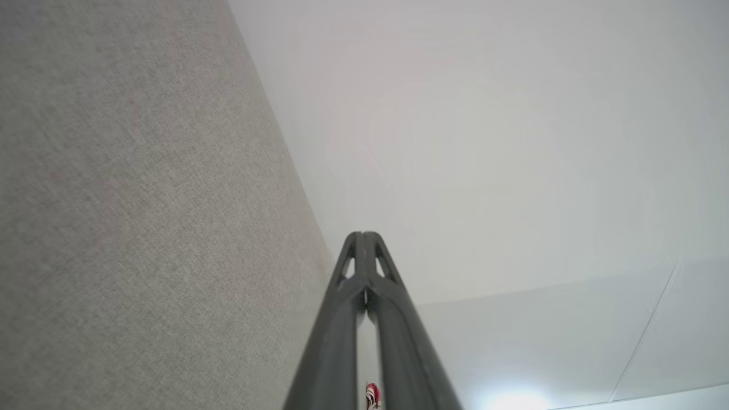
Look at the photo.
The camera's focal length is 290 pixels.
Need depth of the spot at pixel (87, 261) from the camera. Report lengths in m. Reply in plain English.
The camera sees the spot at pixel (87, 261) at a depth of 0.133 m.
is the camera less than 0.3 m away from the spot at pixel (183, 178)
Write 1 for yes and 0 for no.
1
